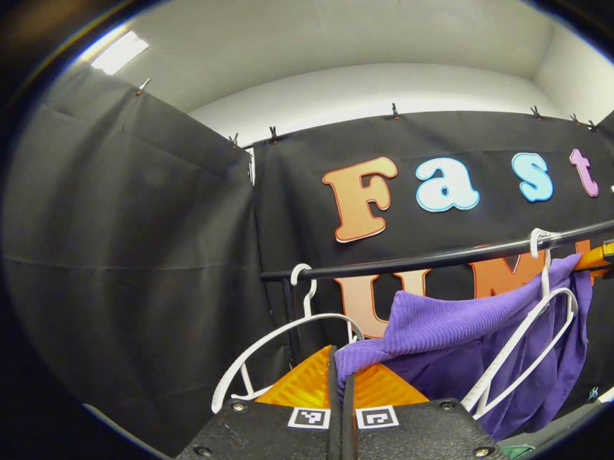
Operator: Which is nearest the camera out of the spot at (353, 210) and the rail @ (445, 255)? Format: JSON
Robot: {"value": "rail @ (445, 255)"}
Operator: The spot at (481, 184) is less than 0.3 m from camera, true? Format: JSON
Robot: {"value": false}
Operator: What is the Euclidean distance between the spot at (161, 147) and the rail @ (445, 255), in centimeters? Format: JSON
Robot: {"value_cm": 79.5}
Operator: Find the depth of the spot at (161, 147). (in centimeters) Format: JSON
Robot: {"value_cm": 58.2}
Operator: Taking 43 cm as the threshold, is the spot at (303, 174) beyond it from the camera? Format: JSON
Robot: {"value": true}
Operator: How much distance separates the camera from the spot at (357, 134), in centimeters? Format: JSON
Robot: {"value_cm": 87.1}
